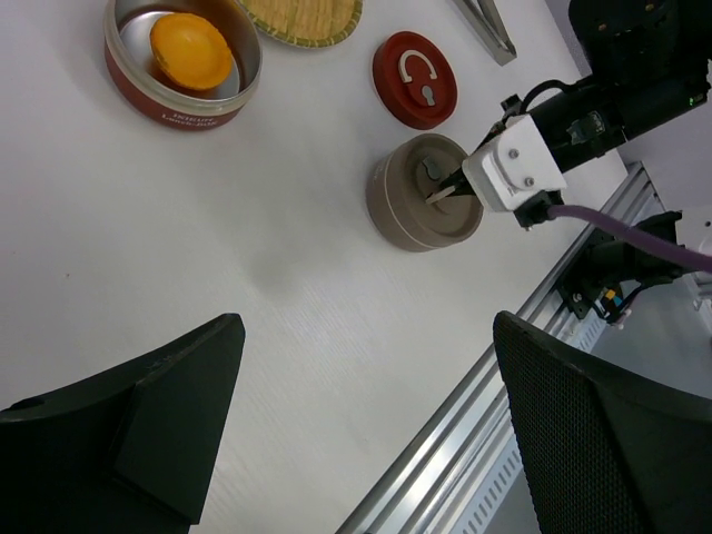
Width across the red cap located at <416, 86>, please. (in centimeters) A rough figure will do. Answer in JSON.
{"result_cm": 11}
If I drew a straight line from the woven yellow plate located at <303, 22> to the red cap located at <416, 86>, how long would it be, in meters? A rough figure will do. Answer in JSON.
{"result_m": 0.15}
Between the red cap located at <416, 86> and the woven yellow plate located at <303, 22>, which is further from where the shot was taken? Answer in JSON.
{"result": "red cap"}
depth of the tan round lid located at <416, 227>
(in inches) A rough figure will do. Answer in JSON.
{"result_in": 17}
